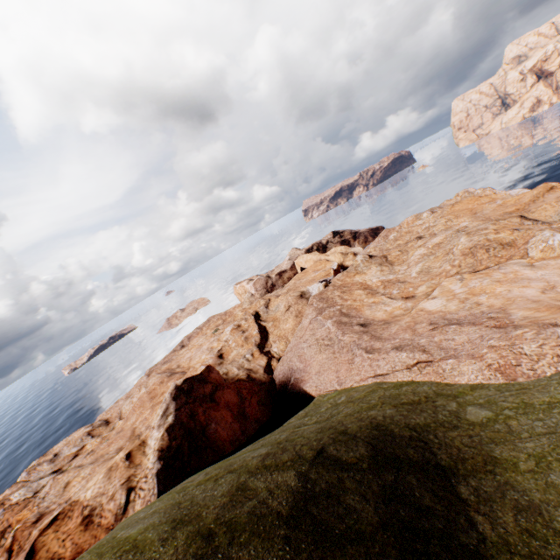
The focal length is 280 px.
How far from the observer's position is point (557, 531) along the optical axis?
7.79 meters

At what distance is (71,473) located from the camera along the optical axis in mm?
20109

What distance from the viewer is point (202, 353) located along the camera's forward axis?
4906 centimetres

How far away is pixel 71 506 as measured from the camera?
15.1 m

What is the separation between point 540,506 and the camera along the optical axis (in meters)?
8.62

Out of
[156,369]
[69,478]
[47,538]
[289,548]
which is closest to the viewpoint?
[289,548]

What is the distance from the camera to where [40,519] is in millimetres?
15828

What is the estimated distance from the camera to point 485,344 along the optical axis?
18.0 meters

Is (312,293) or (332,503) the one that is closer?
(332,503)

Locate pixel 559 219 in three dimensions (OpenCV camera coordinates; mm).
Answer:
(28830, -6271, 28875)

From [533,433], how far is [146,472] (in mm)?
18501

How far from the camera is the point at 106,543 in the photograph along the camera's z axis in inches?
335

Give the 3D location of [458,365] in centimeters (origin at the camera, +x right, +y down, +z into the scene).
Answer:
(1153, 550, 1805)

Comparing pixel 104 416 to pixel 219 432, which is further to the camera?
pixel 104 416

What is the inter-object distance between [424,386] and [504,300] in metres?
9.71

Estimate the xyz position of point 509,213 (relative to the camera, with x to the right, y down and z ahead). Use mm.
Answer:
(29865, -8703, 36406)

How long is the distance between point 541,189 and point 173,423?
49.4 m

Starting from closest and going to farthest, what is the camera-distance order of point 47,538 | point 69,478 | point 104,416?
point 47,538
point 69,478
point 104,416

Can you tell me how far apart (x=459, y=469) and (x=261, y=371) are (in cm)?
2748

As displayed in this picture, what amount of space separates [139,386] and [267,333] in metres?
22.4

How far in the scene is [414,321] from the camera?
24812 mm

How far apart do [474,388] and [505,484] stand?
7.83m
